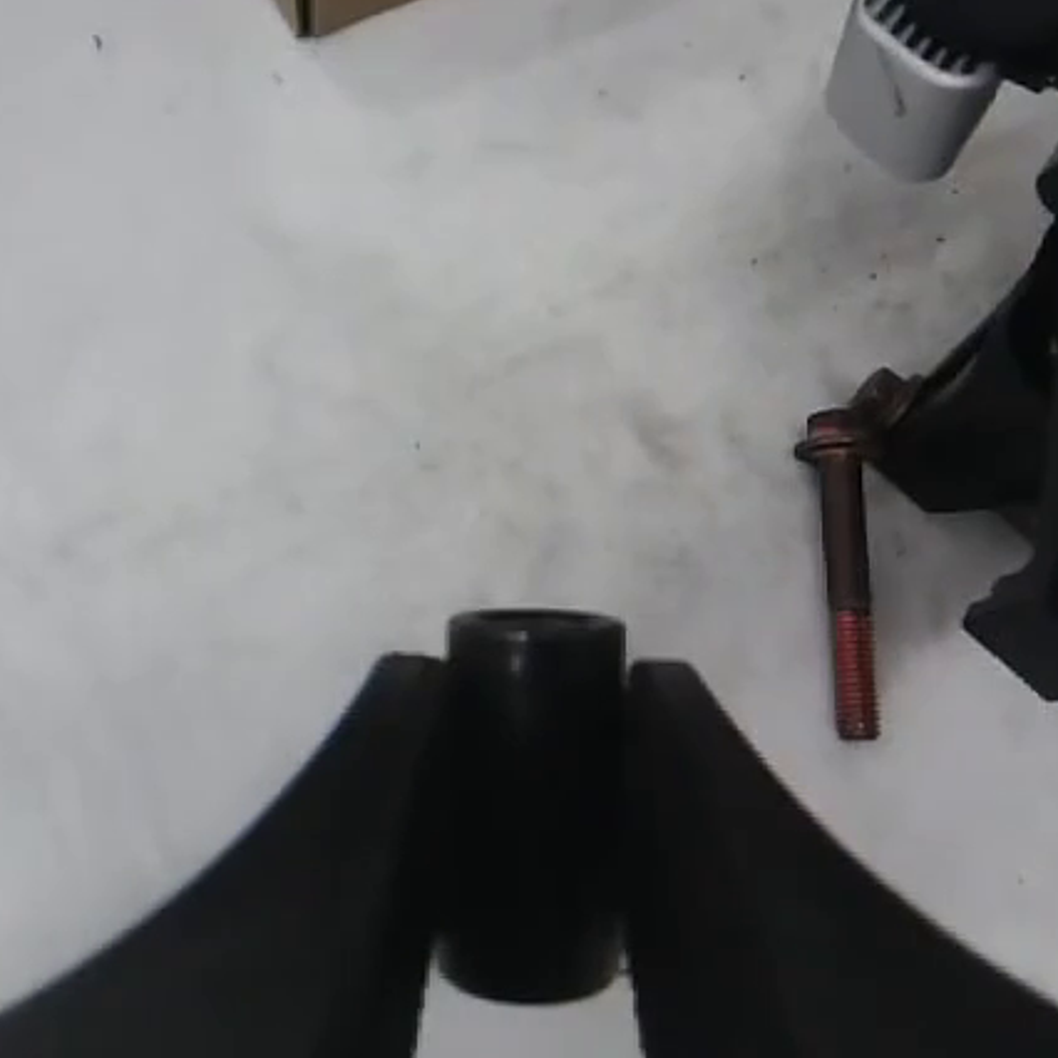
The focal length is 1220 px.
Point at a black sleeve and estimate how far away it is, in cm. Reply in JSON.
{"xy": [532, 830], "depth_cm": 10.7}
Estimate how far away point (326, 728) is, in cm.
25.6
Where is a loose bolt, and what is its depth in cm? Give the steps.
Location: (843, 584)
Endpoints: (829, 411), (844, 741)
Span in the image = √((844 - 829)² + (741 - 411)²) = 330 px
True span ≈ 7.5 cm
Depth = focal length × true span / span in the image = 1220 × 7.5 / 330 = 27.7 cm
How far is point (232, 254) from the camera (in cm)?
29.1
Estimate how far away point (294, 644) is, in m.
0.261
